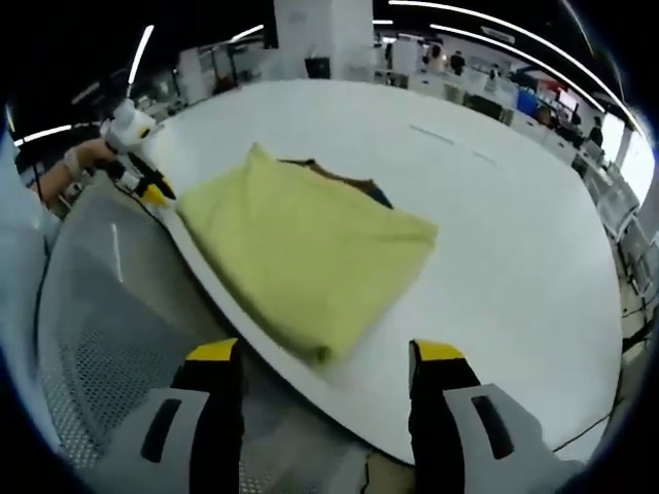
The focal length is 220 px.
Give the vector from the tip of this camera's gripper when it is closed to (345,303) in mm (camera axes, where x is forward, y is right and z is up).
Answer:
(71, 7, 3)

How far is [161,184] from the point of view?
11.51 inches

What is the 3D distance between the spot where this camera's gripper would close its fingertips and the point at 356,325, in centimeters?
6.0

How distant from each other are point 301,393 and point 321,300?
0.295 ft

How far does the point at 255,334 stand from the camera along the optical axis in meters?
0.18

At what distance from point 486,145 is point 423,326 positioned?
1.844ft

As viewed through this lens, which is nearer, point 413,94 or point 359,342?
point 359,342

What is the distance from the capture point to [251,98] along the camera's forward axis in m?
0.91

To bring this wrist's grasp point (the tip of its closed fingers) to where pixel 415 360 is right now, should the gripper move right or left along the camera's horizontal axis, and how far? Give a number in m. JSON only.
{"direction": "right", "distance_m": 0.029}

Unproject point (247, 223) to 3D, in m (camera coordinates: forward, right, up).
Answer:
(0.276, -0.103, 0.031)

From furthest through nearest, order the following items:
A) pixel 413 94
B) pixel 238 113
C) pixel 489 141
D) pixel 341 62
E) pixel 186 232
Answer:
1. pixel 341 62
2. pixel 413 94
3. pixel 238 113
4. pixel 489 141
5. pixel 186 232

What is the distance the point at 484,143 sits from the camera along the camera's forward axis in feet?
1.45

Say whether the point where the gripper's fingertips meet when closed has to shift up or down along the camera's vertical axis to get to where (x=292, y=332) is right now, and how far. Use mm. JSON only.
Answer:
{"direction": "down", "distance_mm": 21}

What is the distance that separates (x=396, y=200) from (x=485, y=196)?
0.17 metres

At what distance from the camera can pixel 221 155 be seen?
17.13 inches

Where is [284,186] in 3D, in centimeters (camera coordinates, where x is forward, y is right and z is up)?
(32.3, -6.2, 9.3)

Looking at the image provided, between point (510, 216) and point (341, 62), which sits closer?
point (510, 216)

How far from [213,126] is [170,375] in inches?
31.51

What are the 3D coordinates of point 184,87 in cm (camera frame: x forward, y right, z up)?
(367.7, -370.1, 419.9)

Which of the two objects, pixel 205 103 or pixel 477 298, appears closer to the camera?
pixel 477 298

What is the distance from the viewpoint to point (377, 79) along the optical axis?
2382mm

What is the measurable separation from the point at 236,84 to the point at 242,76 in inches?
11.96

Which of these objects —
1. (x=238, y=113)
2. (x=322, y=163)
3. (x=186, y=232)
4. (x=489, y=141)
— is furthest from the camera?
(x=238, y=113)

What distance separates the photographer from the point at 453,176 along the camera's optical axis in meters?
0.33

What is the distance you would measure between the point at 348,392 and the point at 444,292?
0.438 feet

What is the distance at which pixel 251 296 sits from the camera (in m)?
0.21

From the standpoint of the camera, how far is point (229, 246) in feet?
0.82
